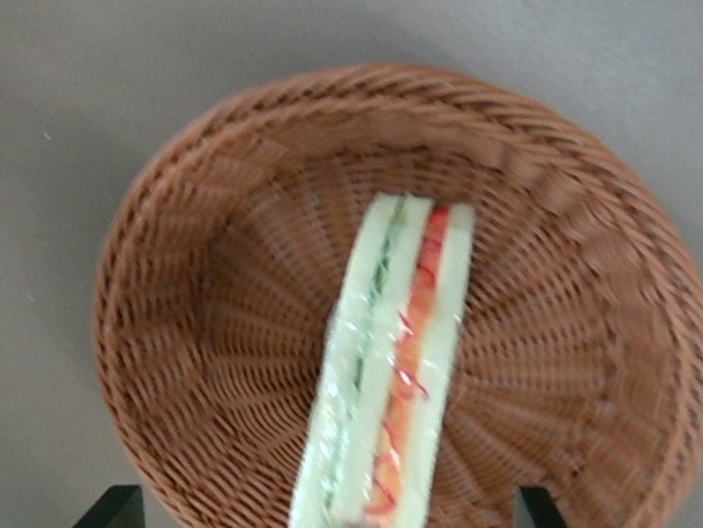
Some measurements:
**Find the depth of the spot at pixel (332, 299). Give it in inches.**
About 12.6 in.

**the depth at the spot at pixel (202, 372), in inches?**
About 14.1 in.

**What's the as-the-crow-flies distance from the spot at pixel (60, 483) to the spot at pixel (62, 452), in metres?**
About 0.027 m.

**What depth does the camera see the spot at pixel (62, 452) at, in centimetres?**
About 41.9 cm.

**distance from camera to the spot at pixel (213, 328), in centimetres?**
About 34.9 cm.

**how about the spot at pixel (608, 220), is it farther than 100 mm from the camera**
Yes.

